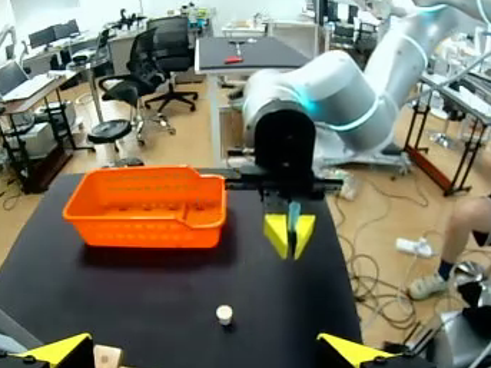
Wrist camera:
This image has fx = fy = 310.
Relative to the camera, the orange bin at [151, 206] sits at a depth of 64cm.
